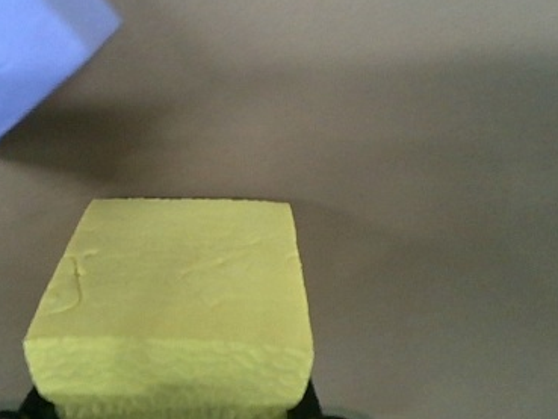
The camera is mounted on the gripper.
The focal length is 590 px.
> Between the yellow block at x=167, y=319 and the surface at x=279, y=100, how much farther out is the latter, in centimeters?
4.2
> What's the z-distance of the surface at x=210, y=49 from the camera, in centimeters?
15.4
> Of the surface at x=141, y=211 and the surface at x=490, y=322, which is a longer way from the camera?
surface at x=490, y=322
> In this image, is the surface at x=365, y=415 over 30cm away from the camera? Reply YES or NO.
NO.
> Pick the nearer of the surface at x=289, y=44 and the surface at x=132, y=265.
surface at x=132, y=265
